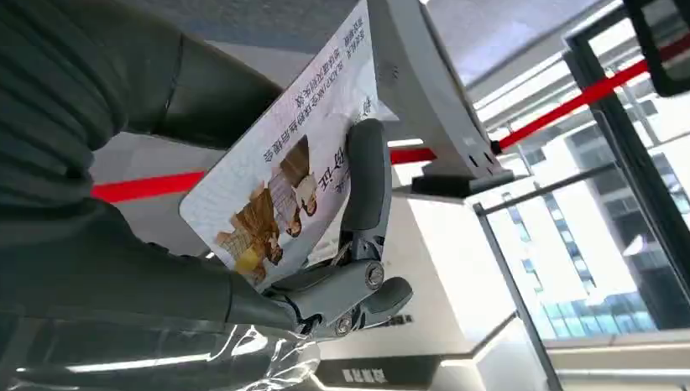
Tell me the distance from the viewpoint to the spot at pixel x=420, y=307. The depth is 121.0in.
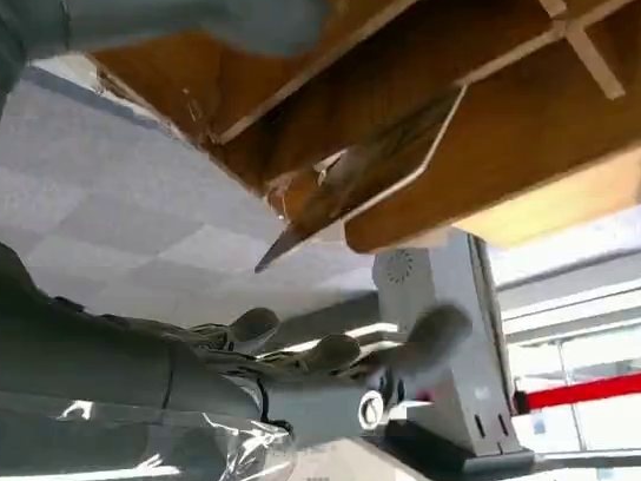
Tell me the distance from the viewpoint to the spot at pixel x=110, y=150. The depth is 63.9in.
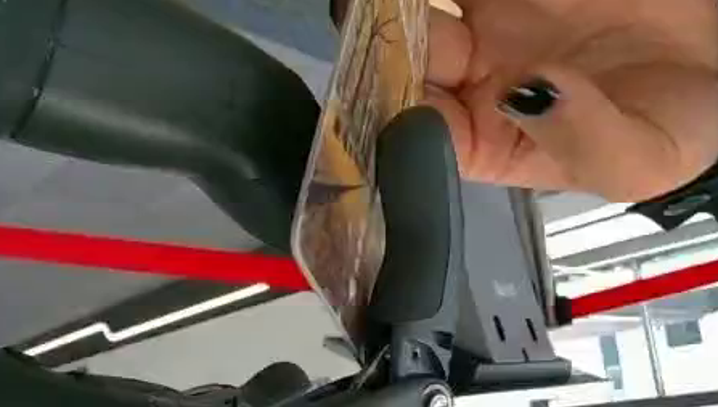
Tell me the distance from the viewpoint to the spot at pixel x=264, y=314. The depth is 146.7in.
